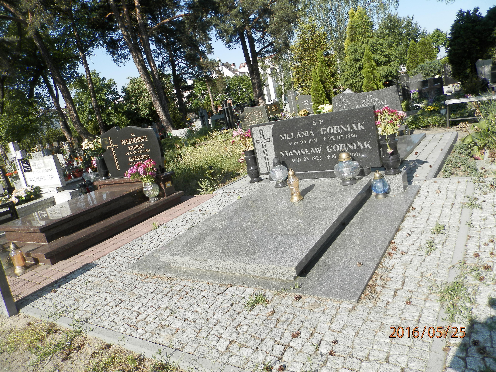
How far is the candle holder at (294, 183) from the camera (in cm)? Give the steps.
Endpoints: (291, 168), (296, 201)
Physical size ≈ 31.5 cm
Size in pixels = √((296 - 291)² + (201 - 168)²) = 33 px
Focal length ≈ 360 px
Distance = focal length · physical size / size in pixels = 360 · 31.5 / 33 = 343.6 cm
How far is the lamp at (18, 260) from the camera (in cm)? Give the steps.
Endpoints: (12, 241), (22, 274)
Physical size ≈ 31.1 cm
Size in pixels = √((22 - 12)² + (274 - 241)²) = 34 px
Distance = focal length · physical size / size in pixels = 360 · 31.1 / 34 = 329.3 cm
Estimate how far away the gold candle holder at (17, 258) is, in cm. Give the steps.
Endpoints: (13, 242), (22, 274)
Physical size ≈ 30.9 cm
Size in pixels = √((22 - 13)² + (274 - 242)²) = 33 px
Distance = focal length · physical size / size in pixels = 360 · 30.9 / 33 = 337.1 cm
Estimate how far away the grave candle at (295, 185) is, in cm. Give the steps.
Endpoints: (291, 168), (296, 201)
Physical size ≈ 31.7 cm
Size in pixels = √((296 - 291)² + (201 - 168)²) = 33 px
Distance = focal length · physical size / size in pixels = 360 · 31.7 / 33 = 345.8 cm
